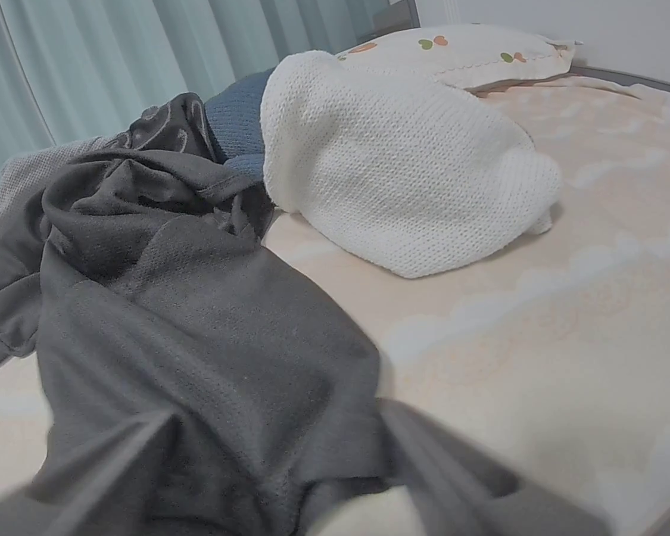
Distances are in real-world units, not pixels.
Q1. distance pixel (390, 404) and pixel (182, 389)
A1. approx. 2.9 inches

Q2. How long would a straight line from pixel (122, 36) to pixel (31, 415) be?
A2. approx. 58.8 inches

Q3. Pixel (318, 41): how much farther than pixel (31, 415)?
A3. approx. 41.3 inches

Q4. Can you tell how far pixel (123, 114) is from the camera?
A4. approx. 41.9 inches

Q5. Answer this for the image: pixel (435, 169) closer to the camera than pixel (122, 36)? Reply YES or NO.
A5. YES

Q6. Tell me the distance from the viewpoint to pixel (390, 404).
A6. approx. 3.9 inches

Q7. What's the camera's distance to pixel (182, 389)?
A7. approx. 3.9 inches

